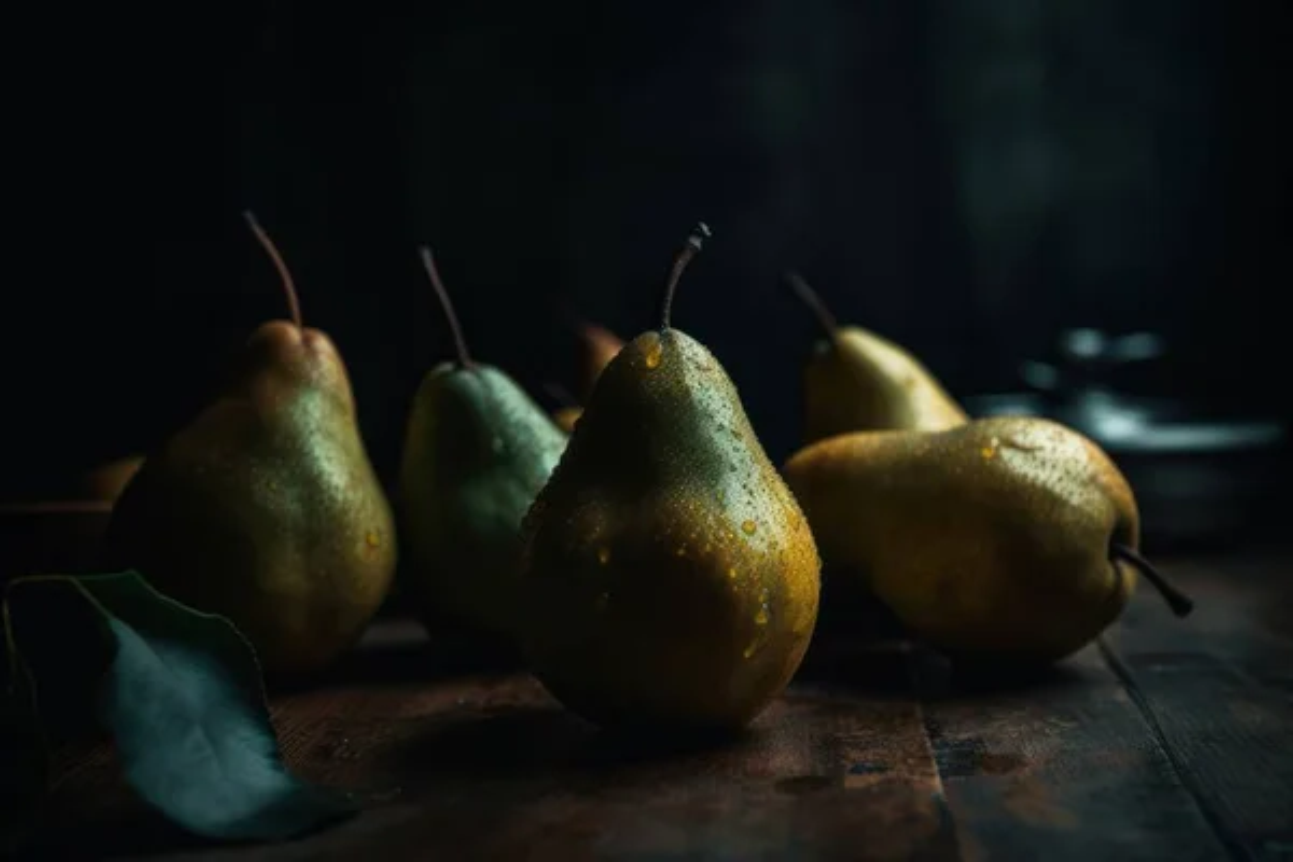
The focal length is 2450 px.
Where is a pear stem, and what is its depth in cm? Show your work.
Pixel: (447, 307)
Edges: (423, 246), (470, 367)
Apparent size = sqrt((470 - 423)**2 + (367 - 246)**2) = 130 px
True size ~ 3.9 cm
Depth = focal length * true size / apparent size = 2450 * 3.9 / 130 = 73.5 cm
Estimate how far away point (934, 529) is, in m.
0.678
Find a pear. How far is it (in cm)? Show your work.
Pixel: (666, 550)
Edges: (666, 727), (688, 240)
Apparent size = sqrt((688 - 666)**2 + (727 - 240)**2) = 487 px
True size ~ 12.0 cm
Depth = focal length * true size / apparent size = 2450 * 12.0 / 487 = 60.4 cm
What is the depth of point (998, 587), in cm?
66.9
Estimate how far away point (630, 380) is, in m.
0.624
